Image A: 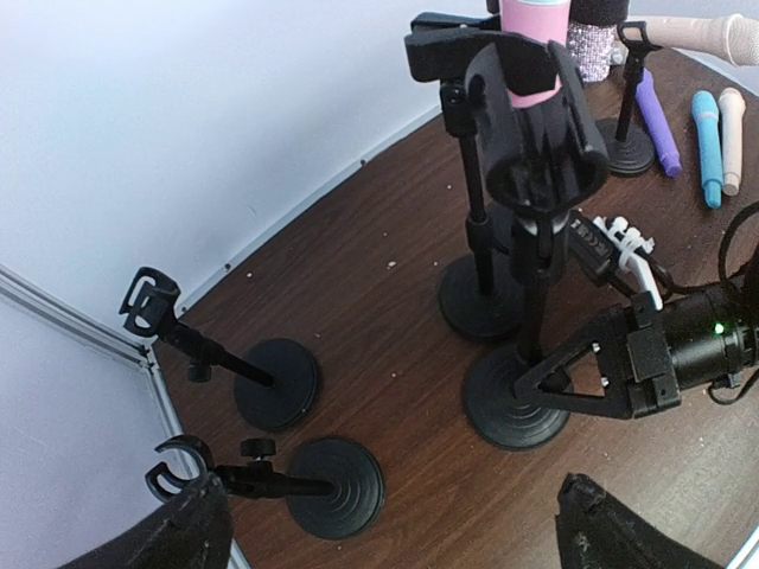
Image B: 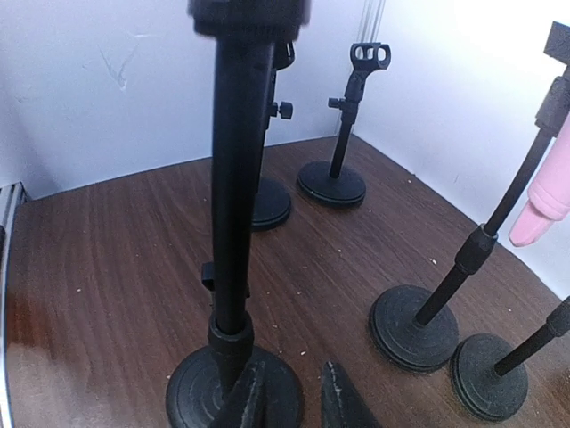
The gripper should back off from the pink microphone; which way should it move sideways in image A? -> left
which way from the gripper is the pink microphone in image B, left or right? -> right
